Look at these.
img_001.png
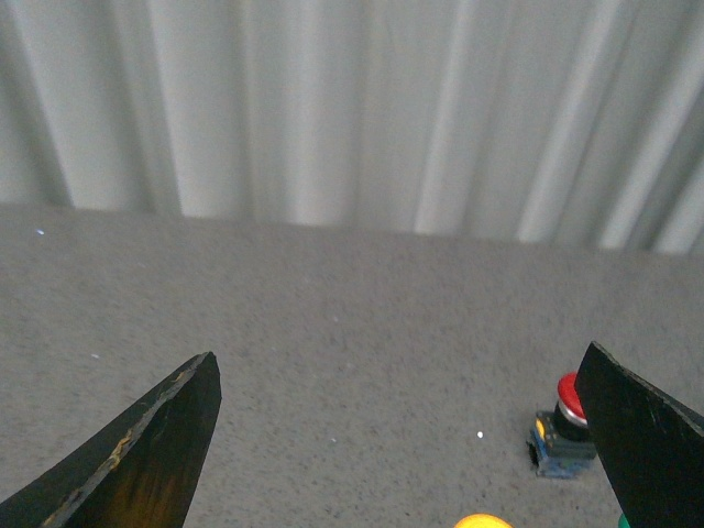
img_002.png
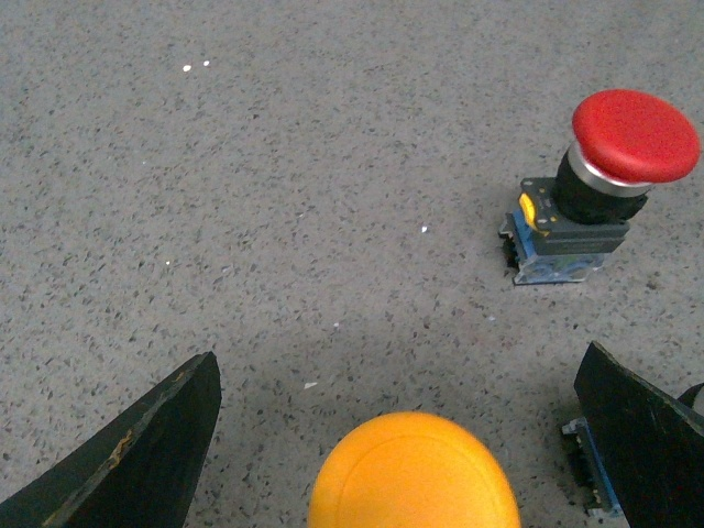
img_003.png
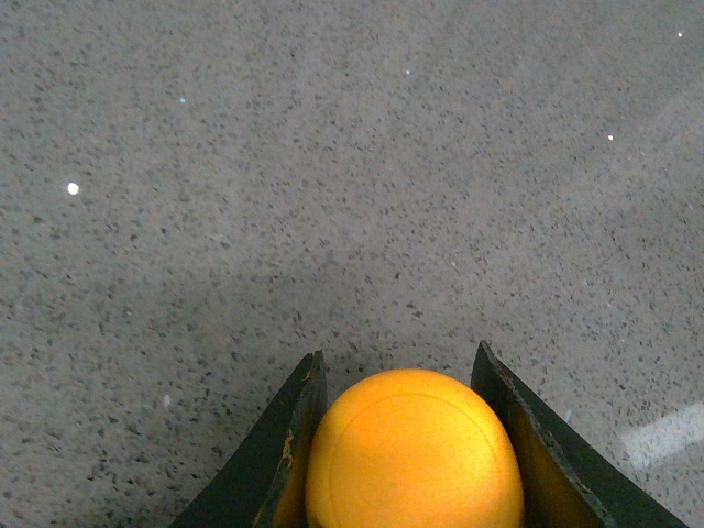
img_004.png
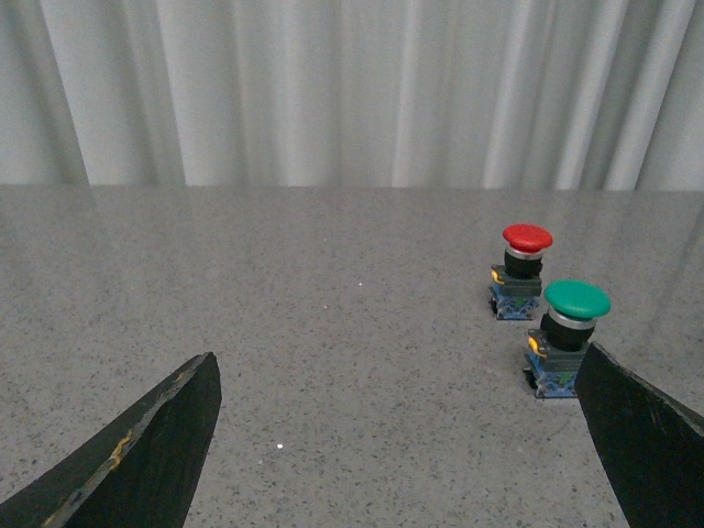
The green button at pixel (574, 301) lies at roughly 268mm from the camera.
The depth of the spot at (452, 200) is 634mm.
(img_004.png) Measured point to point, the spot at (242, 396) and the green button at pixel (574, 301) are 223mm apart.
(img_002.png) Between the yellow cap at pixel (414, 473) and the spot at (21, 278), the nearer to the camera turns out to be the yellow cap at pixel (414, 473).
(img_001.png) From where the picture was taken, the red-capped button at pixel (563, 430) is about 294mm away.
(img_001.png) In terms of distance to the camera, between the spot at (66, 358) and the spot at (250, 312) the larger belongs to the spot at (250, 312).
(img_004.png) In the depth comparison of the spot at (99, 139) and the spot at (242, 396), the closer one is the spot at (242, 396).
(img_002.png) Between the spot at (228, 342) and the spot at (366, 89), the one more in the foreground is the spot at (228, 342).
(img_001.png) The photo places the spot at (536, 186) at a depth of 566mm.
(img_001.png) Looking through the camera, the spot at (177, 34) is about 478mm away.
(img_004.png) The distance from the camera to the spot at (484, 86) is 625mm.
